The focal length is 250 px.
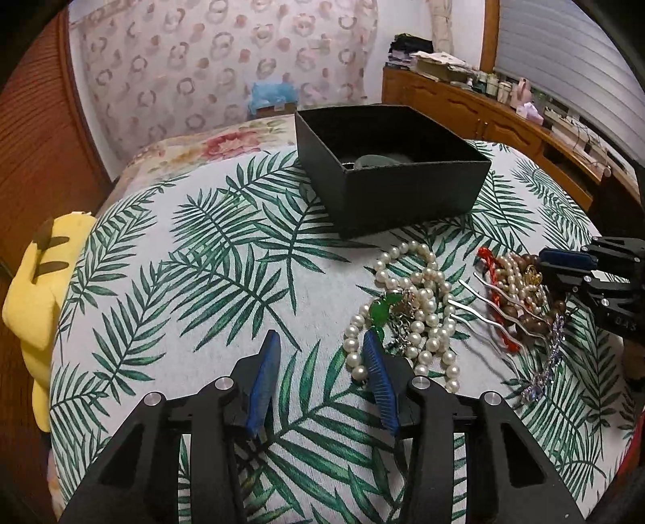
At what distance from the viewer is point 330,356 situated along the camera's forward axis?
0.408 ft

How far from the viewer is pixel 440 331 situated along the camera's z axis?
122 millimetres

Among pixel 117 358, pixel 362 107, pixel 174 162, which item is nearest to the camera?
pixel 117 358

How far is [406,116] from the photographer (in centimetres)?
21.8

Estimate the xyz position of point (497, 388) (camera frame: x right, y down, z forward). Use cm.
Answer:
(10.1, 6.6, 10.6)

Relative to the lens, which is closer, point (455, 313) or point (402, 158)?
point (455, 313)

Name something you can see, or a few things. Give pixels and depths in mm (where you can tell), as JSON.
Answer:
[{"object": "yellow plush toy", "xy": [36, 298]}, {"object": "wooden dresser", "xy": [484, 117], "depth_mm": 979}, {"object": "floral bedspread", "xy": [226, 141], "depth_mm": 948}, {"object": "pearl necklace", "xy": [427, 323]}, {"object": "black open box", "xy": [403, 190], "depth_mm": 147}, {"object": "green pendant", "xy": [383, 308], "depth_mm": 131}]

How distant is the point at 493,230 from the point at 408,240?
91 mm

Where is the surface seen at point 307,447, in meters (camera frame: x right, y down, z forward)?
(-0.007, 0.082, 0.096)

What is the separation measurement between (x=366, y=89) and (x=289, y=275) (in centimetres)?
226.1

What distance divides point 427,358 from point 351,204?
0.323 feet

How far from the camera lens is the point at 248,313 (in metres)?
0.14

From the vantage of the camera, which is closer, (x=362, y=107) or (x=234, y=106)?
(x=362, y=107)

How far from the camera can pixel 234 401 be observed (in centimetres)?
7.0

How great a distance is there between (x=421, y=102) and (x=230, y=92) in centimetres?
142.7

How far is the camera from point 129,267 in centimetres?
16.3

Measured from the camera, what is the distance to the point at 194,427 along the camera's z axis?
5.2 cm

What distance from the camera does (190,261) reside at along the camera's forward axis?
16.4 centimetres
